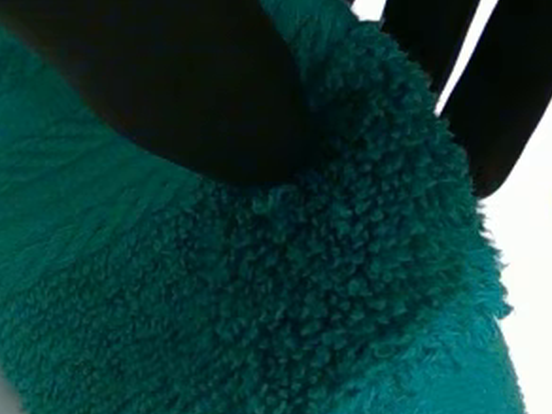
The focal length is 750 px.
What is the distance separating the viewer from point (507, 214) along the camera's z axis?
0.906 feet

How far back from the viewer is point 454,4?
0.14 m

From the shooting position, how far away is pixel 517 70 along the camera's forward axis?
0.13 m

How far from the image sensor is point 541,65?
0.13 metres

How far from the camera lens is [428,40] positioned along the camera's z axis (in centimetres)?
13.8

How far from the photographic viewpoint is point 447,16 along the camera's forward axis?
13.7 centimetres

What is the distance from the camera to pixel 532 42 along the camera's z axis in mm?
126
